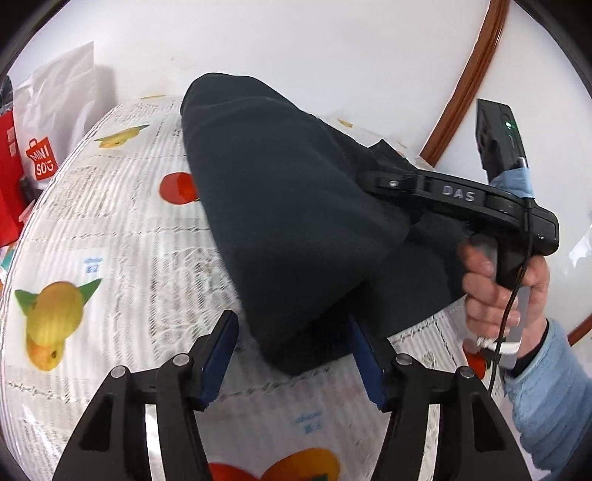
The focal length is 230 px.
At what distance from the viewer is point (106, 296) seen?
0.105m

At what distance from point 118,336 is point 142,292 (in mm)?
33

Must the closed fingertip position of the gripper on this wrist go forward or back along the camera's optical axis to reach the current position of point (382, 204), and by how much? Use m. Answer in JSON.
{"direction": "forward", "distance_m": 0.039}

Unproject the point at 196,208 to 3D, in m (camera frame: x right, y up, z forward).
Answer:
(-0.080, 0.040, 0.174)

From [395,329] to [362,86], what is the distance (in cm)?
62.5

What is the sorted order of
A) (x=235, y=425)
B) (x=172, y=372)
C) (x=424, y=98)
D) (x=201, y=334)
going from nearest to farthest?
1. (x=172, y=372)
2. (x=235, y=425)
3. (x=201, y=334)
4. (x=424, y=98)

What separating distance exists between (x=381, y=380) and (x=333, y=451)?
0.220 feet

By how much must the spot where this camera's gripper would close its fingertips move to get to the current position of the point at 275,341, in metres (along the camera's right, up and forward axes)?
(-0.009, -0.010, -0.015)

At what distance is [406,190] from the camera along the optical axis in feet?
0.493

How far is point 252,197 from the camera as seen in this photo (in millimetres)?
136

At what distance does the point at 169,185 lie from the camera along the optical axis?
181 millimetres

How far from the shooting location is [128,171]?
0.577 feet

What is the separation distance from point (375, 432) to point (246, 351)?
3.71 inches

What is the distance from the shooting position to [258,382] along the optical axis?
0.107 metres

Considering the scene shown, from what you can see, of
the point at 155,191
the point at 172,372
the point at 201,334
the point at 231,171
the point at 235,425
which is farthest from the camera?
the point at 155,191

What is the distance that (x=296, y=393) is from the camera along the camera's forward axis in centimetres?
10.9

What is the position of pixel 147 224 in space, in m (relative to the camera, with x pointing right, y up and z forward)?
(-0.112, 0.025, 0.148)

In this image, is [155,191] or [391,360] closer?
[391,360]

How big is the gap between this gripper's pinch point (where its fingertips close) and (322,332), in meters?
0.022

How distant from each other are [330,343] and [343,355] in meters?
0.011

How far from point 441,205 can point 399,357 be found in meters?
0.116

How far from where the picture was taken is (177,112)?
0.294m

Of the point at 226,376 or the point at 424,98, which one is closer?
the point at 226,376

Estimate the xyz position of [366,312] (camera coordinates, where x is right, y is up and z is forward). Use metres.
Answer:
(0.052, -0.039, 0.154)

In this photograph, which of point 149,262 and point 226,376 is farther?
point 149,262

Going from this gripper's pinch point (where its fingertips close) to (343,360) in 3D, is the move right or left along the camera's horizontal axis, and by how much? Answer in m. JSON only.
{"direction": "right", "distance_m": 0.031}

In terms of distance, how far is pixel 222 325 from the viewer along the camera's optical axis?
99mm
